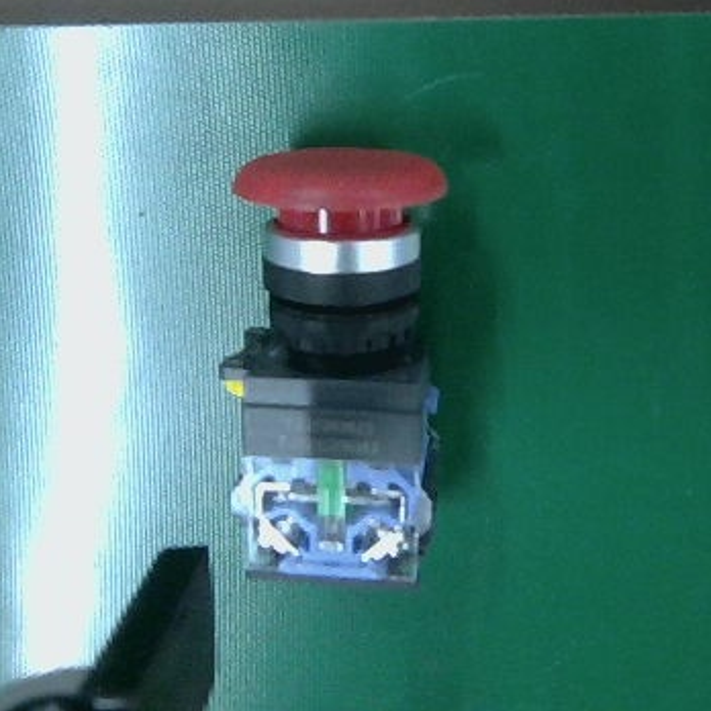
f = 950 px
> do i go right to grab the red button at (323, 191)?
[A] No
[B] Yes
A
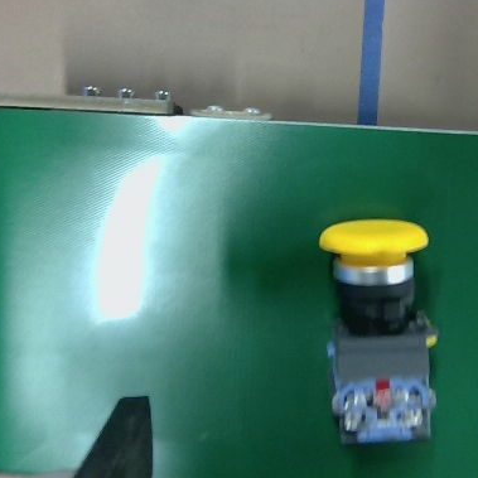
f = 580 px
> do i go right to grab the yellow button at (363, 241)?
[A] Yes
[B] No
A
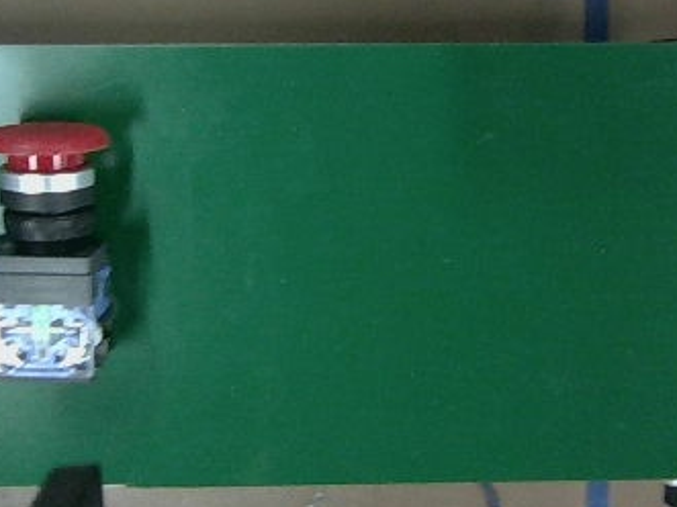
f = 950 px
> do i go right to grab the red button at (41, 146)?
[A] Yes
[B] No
B
